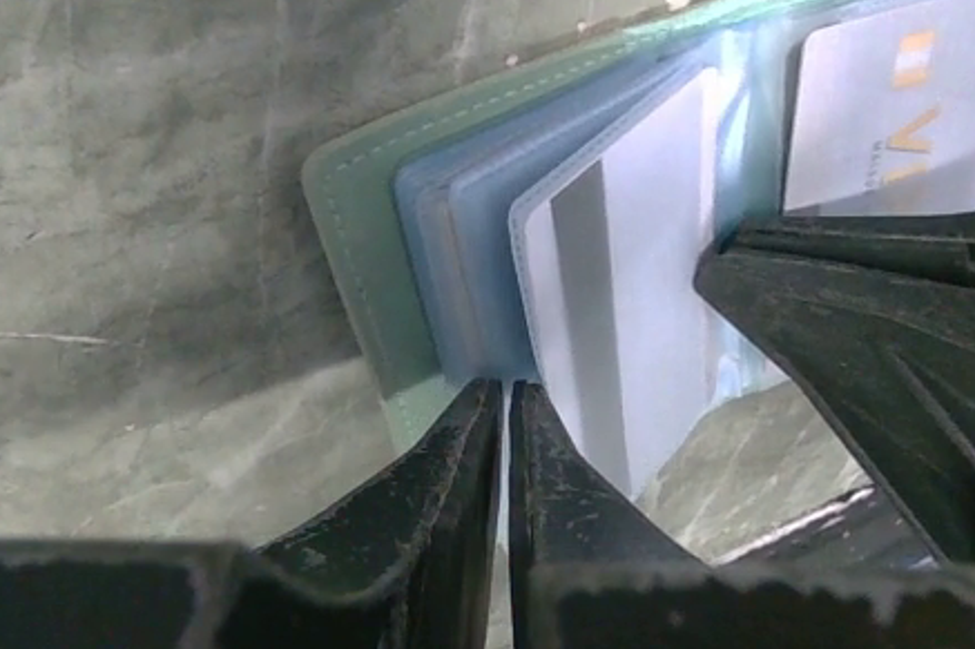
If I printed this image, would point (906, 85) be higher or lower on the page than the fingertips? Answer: higher
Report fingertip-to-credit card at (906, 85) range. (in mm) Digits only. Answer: 95
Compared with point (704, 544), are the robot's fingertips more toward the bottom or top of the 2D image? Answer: top
